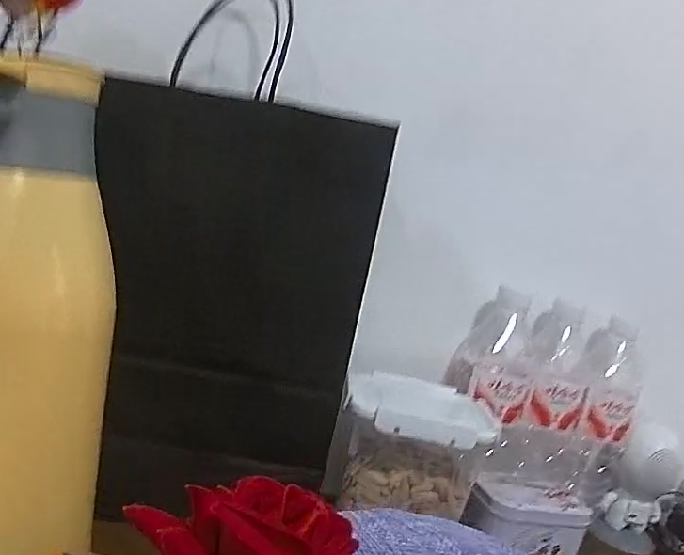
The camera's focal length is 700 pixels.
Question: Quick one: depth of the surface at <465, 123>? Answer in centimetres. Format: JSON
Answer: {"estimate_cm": 62.3}

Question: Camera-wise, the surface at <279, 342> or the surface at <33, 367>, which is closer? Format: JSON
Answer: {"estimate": "surface at <33, 367>"}

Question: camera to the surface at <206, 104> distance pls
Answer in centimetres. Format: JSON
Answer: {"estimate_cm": 48.0}

